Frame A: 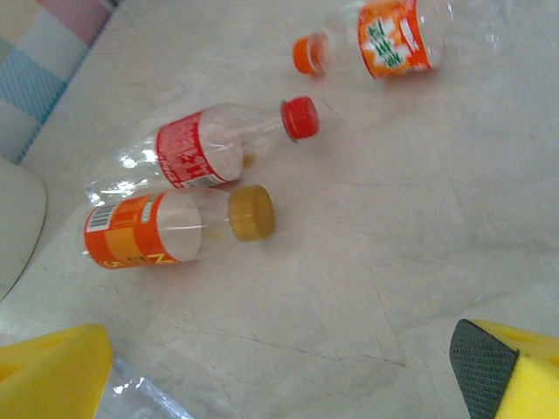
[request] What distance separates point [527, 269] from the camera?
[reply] The depth is 7.1in.
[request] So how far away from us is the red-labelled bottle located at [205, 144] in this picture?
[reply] I'd say 10.2in.
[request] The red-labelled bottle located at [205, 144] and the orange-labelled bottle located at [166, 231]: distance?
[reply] 2.8in or so.
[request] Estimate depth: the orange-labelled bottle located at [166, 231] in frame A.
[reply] That's 9.9in.
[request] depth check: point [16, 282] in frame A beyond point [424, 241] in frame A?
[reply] Yes.
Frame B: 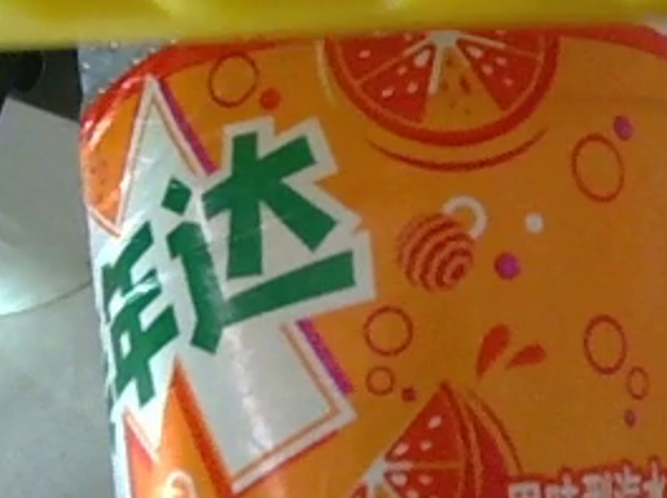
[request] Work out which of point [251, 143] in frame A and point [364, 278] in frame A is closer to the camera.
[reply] Point [364, 278] in frame A is closer to the camera.
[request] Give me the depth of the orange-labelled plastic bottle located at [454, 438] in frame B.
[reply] Depth: 2.5in.
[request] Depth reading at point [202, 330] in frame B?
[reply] I'd estimate 2.7in.
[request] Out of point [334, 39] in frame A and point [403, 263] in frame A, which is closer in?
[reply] Point [403, 263] in frame A is in front.
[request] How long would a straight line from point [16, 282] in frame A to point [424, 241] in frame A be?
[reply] ~18.1in
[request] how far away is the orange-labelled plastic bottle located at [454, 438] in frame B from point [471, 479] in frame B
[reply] The distance is about 0.1in.
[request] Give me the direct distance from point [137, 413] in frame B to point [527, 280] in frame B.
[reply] About 1.2in.
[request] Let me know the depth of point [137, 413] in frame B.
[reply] 2.9in.
